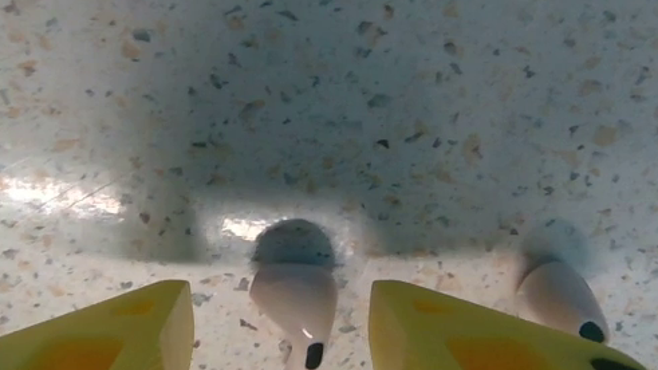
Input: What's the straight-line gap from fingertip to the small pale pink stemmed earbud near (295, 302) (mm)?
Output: 3 mm
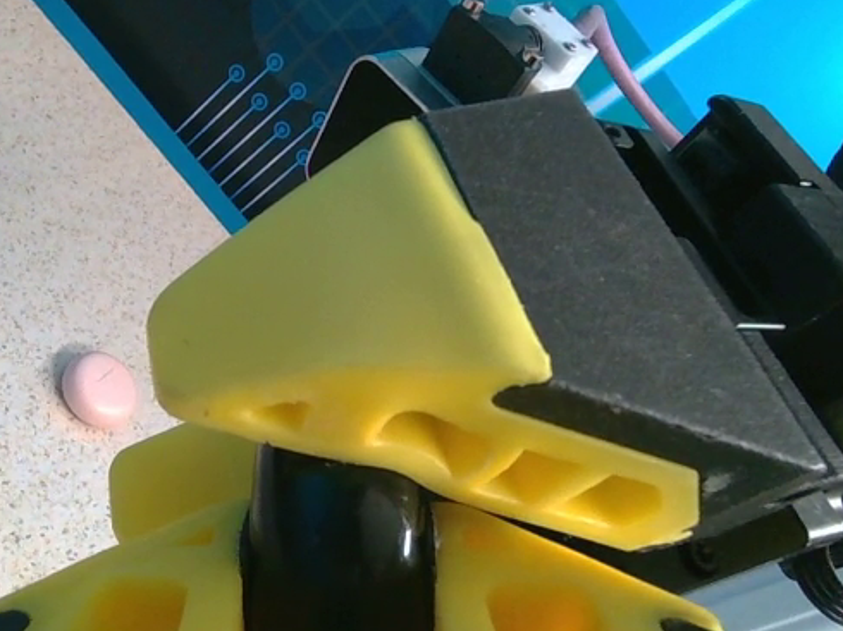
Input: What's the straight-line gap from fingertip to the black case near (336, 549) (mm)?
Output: 25 mm
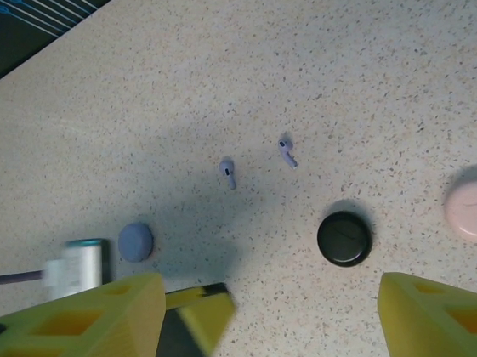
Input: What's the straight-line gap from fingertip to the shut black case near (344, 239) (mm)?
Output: 210 mm
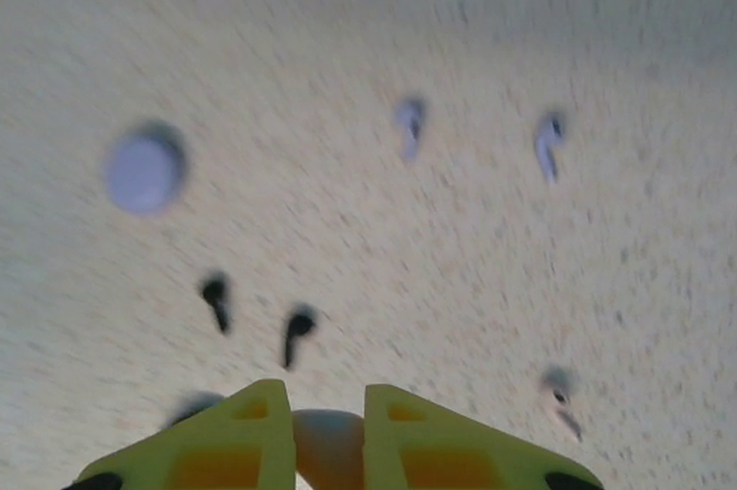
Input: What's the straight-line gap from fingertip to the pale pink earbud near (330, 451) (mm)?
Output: 7 mm
